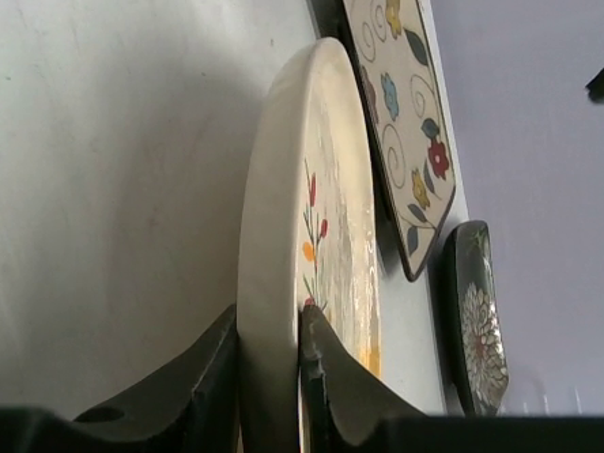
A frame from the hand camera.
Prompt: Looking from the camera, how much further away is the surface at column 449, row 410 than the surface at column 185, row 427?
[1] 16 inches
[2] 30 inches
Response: 1

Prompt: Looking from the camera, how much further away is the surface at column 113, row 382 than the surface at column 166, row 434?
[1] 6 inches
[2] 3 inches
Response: 2

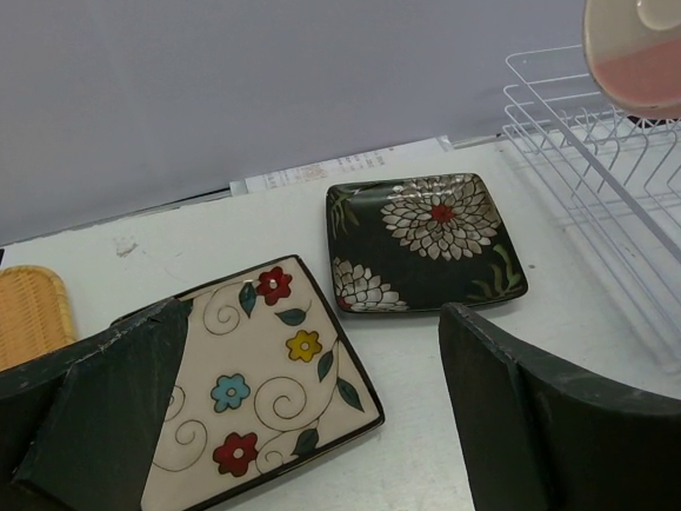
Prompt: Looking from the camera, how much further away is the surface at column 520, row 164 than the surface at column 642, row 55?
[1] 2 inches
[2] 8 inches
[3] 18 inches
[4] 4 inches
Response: 2

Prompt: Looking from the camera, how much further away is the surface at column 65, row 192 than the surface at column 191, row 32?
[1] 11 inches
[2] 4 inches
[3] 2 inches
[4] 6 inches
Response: 2

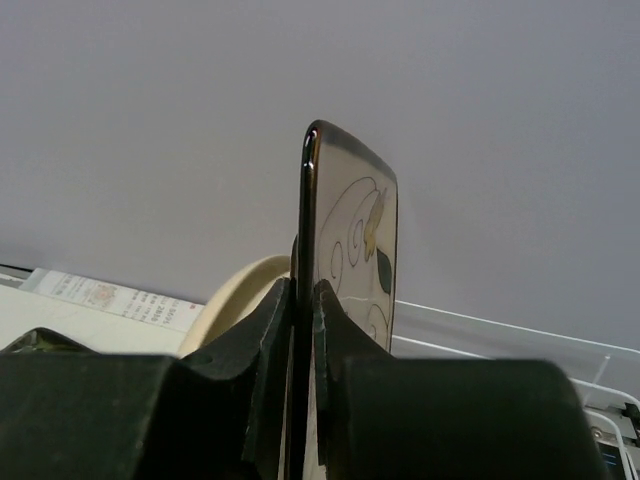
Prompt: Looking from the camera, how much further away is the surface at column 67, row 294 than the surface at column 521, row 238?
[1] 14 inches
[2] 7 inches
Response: 2

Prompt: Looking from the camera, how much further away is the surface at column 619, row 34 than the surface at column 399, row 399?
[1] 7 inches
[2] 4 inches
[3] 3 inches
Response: 1

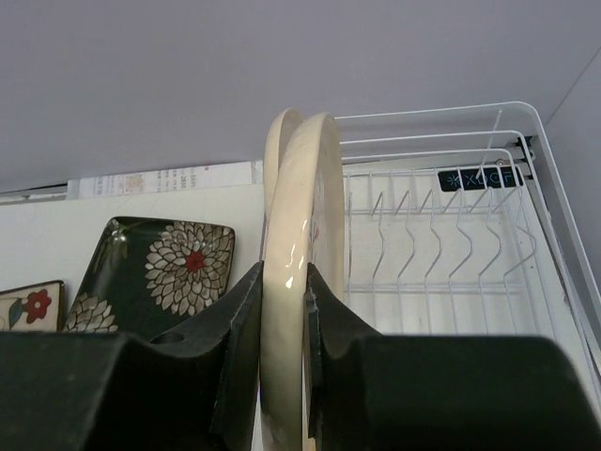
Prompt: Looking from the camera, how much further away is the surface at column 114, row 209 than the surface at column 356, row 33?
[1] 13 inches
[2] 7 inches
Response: 2

